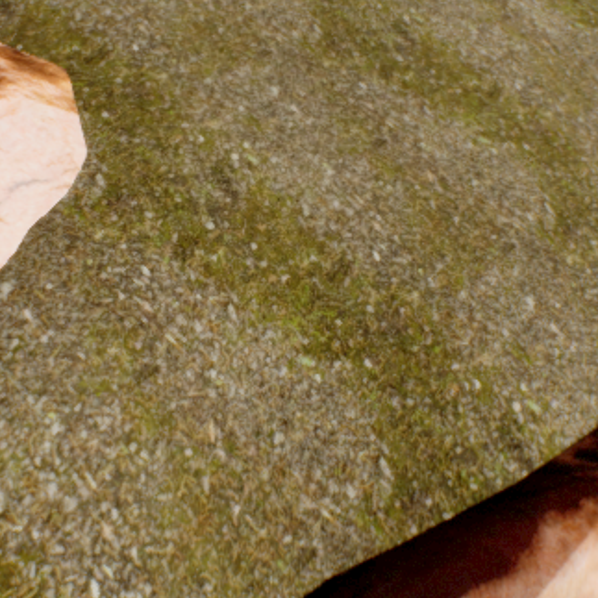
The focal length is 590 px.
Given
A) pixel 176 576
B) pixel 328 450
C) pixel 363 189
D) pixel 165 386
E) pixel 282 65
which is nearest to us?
pixel 176 576

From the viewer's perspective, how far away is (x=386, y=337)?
4.86 m

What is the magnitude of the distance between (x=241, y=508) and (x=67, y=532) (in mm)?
1073

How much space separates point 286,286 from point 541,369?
7.22 feet

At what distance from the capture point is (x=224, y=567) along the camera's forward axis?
3958 mm

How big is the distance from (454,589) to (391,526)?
2.06ft

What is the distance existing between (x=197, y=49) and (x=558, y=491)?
4.80 metres

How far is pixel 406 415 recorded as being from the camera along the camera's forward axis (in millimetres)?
4655

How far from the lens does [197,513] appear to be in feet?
13.1

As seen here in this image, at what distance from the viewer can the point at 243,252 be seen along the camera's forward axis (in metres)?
4.78

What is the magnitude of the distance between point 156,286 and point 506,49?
17.0ft

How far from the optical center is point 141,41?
213 inches

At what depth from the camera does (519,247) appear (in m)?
5.57

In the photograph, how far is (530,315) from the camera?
5308 millimetres

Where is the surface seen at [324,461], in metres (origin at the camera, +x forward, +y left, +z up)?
(4.41, -0.17, -1.09)

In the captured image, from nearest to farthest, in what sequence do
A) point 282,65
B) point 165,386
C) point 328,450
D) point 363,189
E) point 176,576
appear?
point 176,576 → point 165,386 → point 328,450 → point 363,189 → point 282,65

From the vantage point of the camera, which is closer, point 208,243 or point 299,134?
point 208,243

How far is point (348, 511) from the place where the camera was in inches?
171

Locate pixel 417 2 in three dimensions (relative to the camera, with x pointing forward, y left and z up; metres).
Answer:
(6.76, -1.44, 3.60)

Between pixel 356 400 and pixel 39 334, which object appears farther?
pixel 356 400

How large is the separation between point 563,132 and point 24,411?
19.4 ft

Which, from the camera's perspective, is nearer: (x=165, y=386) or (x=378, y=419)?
(x=165, y=386)

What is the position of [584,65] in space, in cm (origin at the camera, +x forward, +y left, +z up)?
(718, -354, 293)
